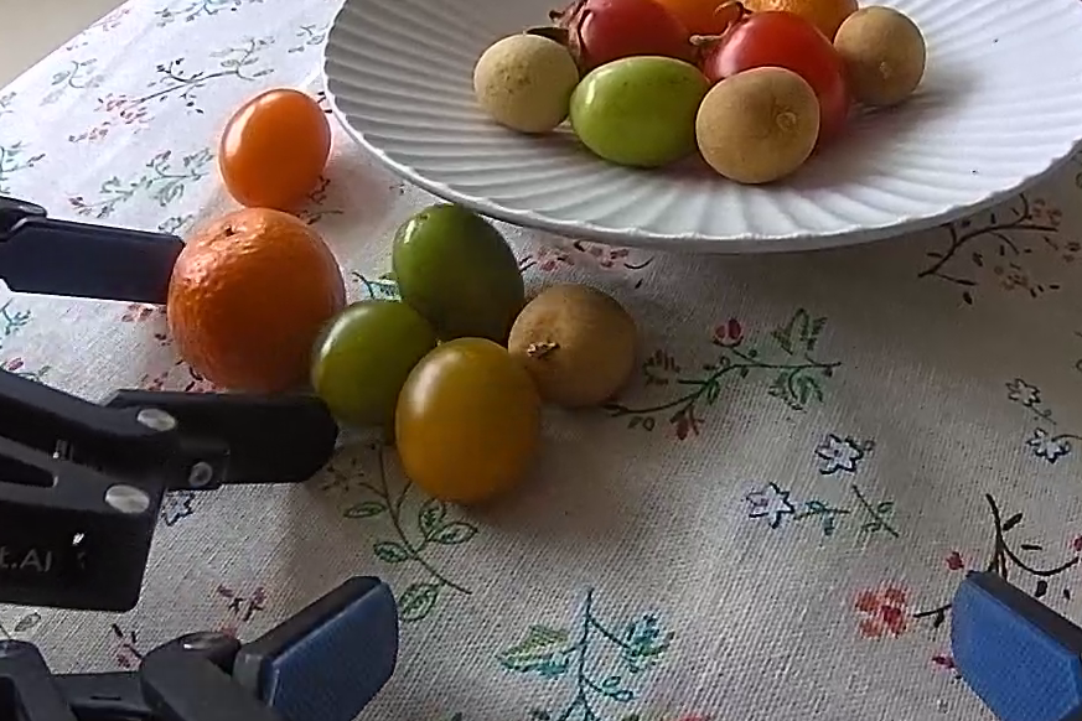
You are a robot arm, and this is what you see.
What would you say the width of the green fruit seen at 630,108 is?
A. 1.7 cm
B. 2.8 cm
B
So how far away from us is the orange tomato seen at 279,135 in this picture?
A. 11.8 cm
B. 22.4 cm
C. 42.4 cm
B
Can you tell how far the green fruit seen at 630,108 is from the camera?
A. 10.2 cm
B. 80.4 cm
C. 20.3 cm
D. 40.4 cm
C
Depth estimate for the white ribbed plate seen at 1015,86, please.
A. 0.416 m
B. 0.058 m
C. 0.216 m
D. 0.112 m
C
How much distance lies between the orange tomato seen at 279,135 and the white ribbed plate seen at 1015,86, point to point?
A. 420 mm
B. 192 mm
B
